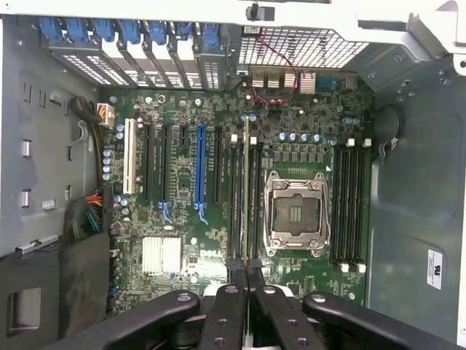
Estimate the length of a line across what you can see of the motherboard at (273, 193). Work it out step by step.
Physical span ≈ 30.9 cm
Opposite edges: (114, 200), (369, 190)
Span in the image = √((369 − 114)² + (200 − 190)²) = 255 px
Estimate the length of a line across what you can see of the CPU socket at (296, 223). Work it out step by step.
Physical span ≈ 8.4 cm
Opposite edges: (296, 249), (297, 179)
Span in the image = √((297 − 296)² + (249 − 179)²) = 70 px
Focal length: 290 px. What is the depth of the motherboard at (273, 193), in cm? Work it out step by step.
Depth = focal length × physical span ÷ span in the image = 290 × 30.9 ÷ 255 = 35.1 cm
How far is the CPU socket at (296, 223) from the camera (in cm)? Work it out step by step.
Depth = focal length × physical span ÷ span in the image = 290 × 8.4 ÷ 70 = 34.8 cm
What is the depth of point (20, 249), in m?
0.214
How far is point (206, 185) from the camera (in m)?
0.347
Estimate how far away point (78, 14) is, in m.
0.193
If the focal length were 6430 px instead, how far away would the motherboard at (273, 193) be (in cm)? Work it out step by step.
Depth = focal length × physical span ÷ span in the image = 6430 × 30.9 ÷ 255 = 779.2 cm
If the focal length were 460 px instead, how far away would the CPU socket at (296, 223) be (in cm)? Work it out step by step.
Depth = focal length × physical span ÷ span in the image = 460 × 8.4 ÷ 70 = 55.2 cm
